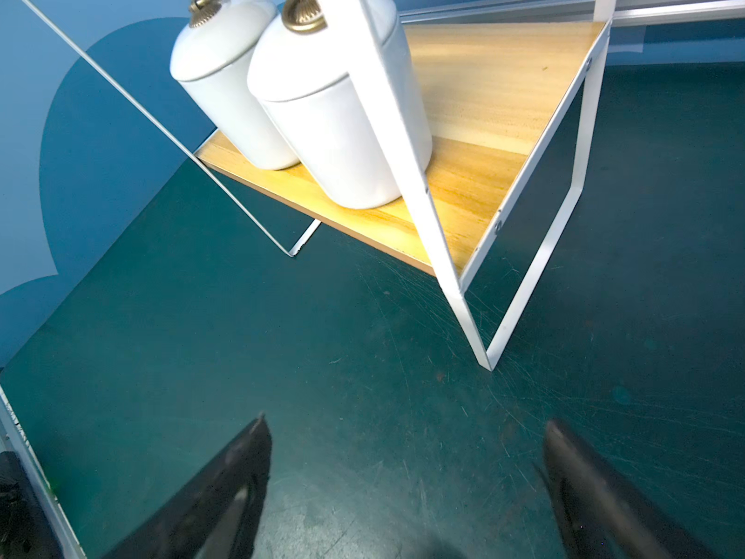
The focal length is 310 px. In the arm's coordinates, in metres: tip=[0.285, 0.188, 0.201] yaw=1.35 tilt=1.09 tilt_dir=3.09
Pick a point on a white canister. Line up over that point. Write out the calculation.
White canister: pixel (212, 53)
Spot straight below the gripper: (472, 479)
Error right in the picture ≈ -0.097 m
Error up in the picture ≈ 0.183 m
Picture right, in the arm's axes = (cos(yaw), sin(yaw)) = (cos(1.35), sin(1.35)) = (0.219, 0.976)
Picture up, in the arm's axes = (-sin(yaw), cos(yaw)) = (-0.976, 0.219)
Move = error right × picture right + error up × picture up = -0.097 × (0.219, 0.976) + 0.183 × (-0.976, 0.219) = (-0.200, -0.055) m
Goal = tip + move = (0.285, 0.188) + (-0.200, -0.055) = (0.085, 0.133) m
Distance to move = √((-0.200)² + (-0.055)²) = 0.207 m
Lined up already (within 0.02 m)? 0.207 ≥ 0.02, so no
